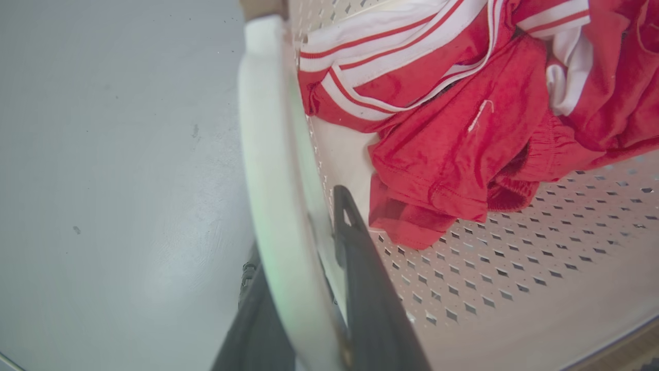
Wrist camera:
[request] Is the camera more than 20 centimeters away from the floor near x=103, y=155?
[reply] yep
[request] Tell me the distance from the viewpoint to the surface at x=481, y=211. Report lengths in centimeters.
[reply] 23.0 centimeters
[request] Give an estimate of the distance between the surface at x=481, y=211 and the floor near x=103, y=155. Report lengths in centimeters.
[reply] 51.8 centimeters
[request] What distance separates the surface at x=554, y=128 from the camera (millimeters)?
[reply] 211 millimeters
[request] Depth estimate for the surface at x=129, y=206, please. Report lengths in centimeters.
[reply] 38.4 centimeters
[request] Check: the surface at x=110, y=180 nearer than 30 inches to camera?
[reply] yep
